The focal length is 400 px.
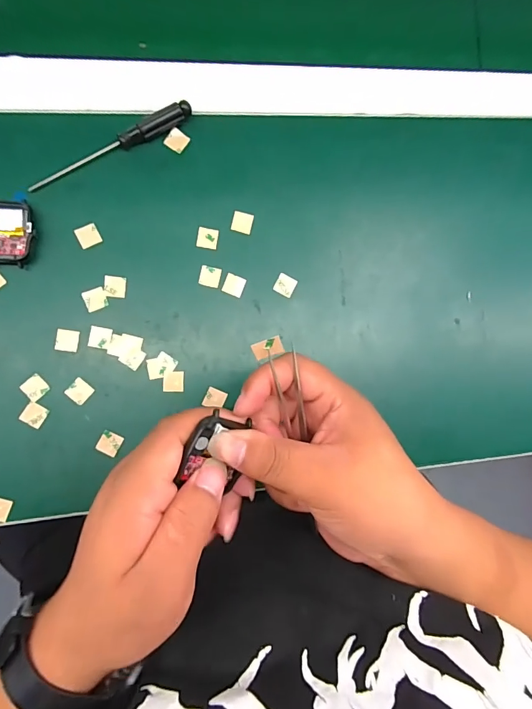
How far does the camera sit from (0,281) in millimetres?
287

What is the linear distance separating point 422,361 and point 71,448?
0.283 meters

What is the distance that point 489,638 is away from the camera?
20.5 cm

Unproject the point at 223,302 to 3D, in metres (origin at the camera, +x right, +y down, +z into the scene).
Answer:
(-0.033, -0.041, 0.310)

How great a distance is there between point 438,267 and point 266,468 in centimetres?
24.5

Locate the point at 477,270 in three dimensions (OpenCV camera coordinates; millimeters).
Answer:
(184, -73, 345)

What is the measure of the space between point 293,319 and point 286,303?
0.048 feet

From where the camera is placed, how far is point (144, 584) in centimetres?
17.7

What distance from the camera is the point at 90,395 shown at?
11.53 inches

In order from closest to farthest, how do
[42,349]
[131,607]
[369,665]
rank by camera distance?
[131,607] < [369,665] < [42,349]

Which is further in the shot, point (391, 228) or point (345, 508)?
point (391, 228)

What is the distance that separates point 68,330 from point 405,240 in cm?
28.4

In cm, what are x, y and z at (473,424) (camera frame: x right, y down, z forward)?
(17.5, 5.9, 33.4)

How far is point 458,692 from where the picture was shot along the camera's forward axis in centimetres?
18.0

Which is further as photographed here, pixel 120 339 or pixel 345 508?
pixel 120 339

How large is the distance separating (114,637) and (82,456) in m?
0.141

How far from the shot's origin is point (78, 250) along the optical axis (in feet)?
0.970

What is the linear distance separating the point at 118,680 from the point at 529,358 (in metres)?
0.377

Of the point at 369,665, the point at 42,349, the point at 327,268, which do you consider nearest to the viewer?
the point at 369,665

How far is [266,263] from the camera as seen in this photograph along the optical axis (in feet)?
1.039

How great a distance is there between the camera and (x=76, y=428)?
29.0 centimetres

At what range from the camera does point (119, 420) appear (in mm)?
295

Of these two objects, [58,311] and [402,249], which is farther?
[402,249]
